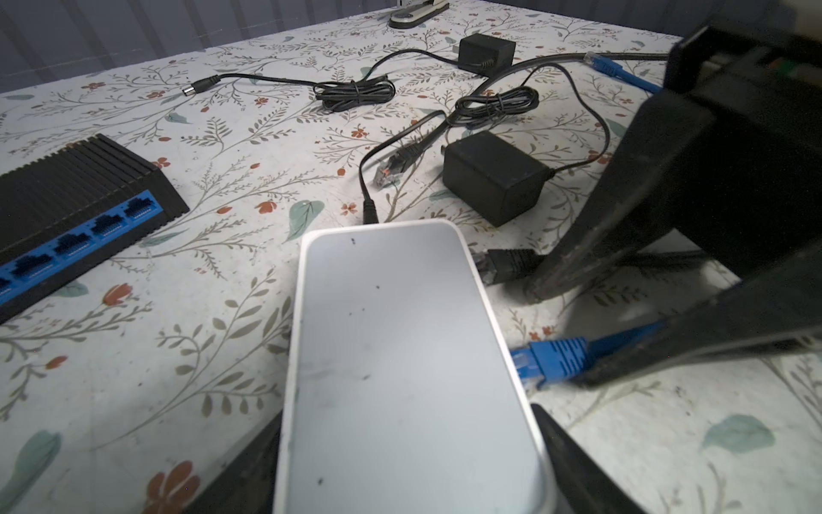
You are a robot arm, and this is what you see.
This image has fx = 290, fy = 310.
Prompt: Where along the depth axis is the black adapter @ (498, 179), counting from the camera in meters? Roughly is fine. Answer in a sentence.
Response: The black adapter @ (498, 179) is at a depth of 0.15 m.

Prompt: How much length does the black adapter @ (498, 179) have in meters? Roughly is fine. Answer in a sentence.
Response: At its longest, the black adapter @ (498, 179) measures roughly 0.06 m.

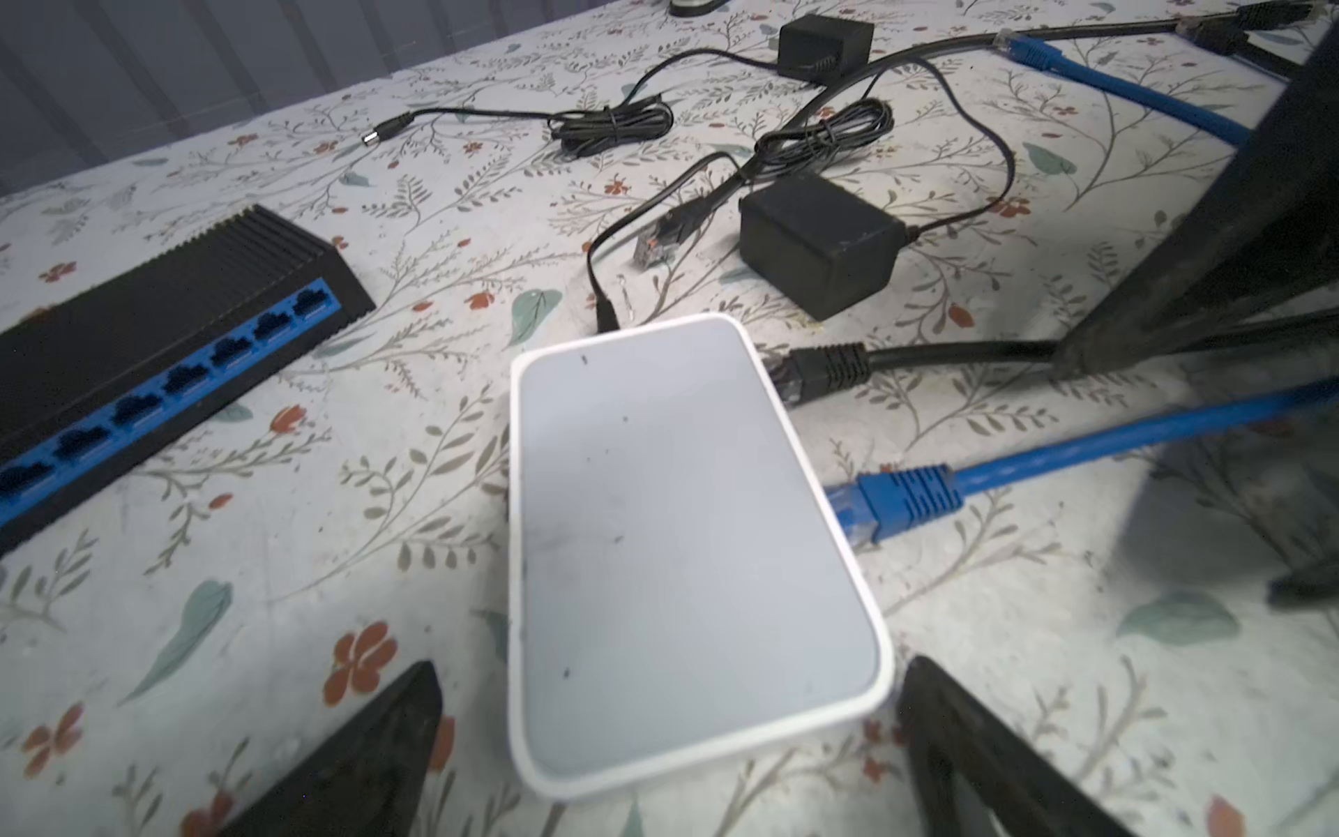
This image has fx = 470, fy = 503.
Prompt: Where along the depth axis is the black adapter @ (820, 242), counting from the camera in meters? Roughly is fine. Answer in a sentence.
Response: The black adapter @ (820, 242) is at a depth of 0.16 m.

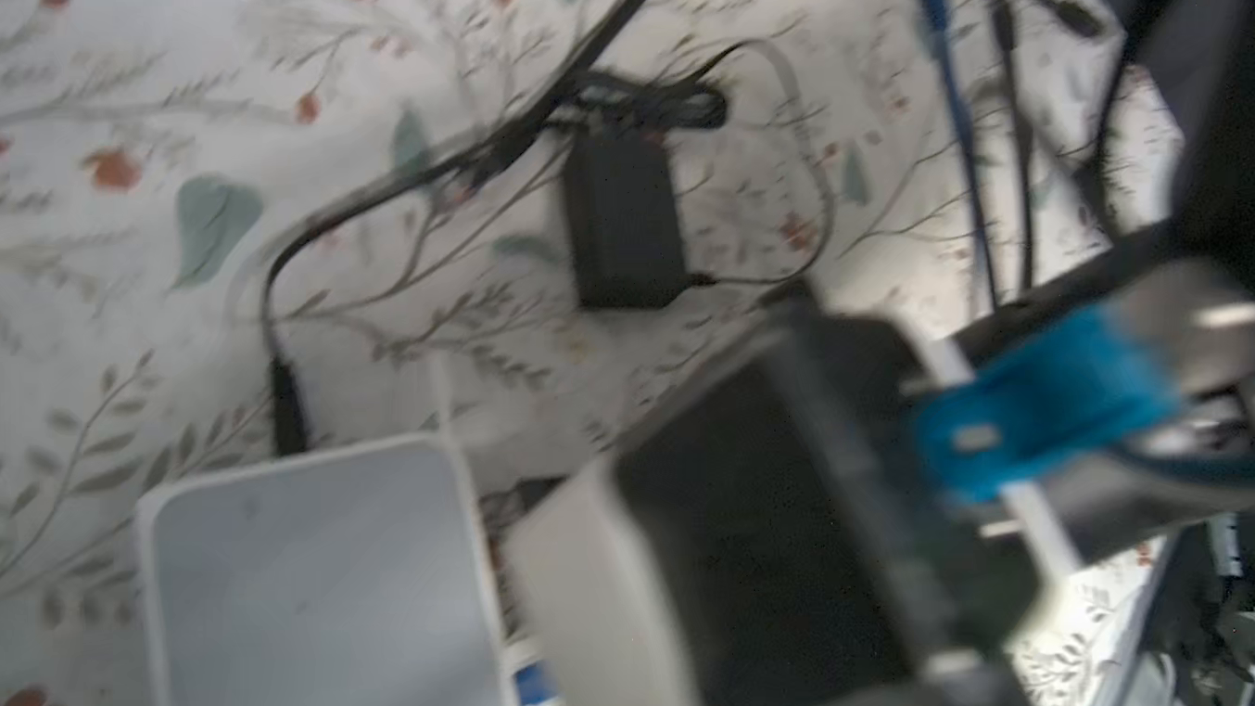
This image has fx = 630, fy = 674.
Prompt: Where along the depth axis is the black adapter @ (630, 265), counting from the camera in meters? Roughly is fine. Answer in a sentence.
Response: The black adapter @ (630, 265) is at a depth of 0.20 m.

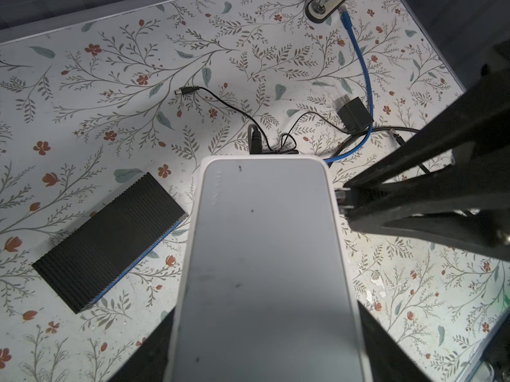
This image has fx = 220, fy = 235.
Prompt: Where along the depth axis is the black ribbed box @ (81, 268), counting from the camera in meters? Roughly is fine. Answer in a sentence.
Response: The black ribbed box @ (81, 268) is at a depth of 0.22 m.

